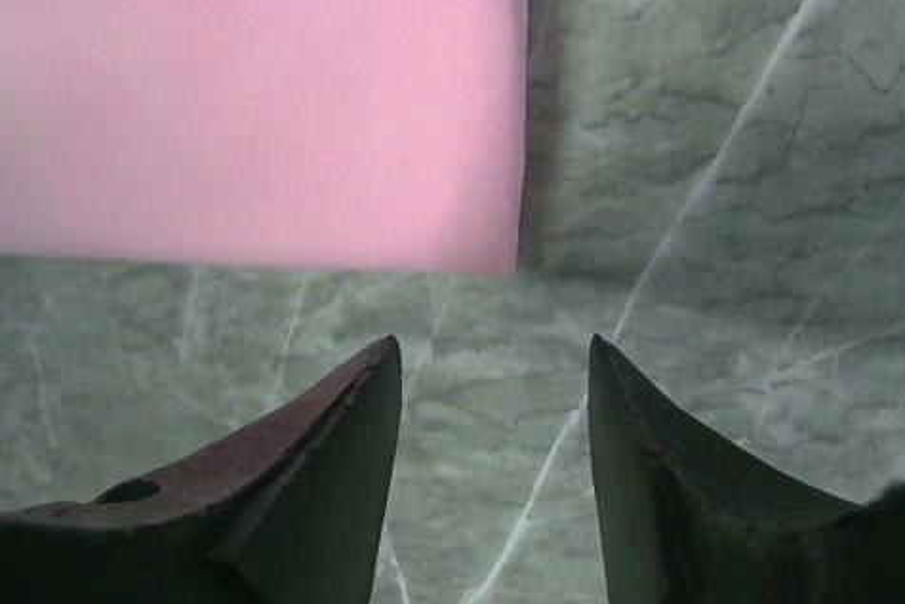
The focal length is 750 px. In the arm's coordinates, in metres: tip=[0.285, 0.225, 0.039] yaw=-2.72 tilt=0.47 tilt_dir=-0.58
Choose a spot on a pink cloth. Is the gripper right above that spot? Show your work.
Pink cloth: at (191, 39)
Going straight down, the gripper lands at: (529, 292)
Error right in the image ≈ -0.071 m
Error up in the image ≈ 0.056 m
Image right, in the arm's axes = (cos(yaw), sin(yaw)) = (cos(-2.72), sin(-2.72)) = (-0.912, -0.409)
Image up, in the arm's axes = (-sin(yaw), cos(yaw)) = (0.409, -0.912)
Move = error right · image right + error up · image up = -0.071 · (-0.912, -0.409) + 0.056 · (0.409, -0.912) = (0.088, -0.022) m
New position = tip + move = (0.285, 0.225) + (0.088, -0.022) = (0.373, 0.203) m
Distance to move = √(0.088² + (-0.022)²) = 0.091 m
Lined up (within 0.02 m)? 0.091 ≥ 0.02, so no
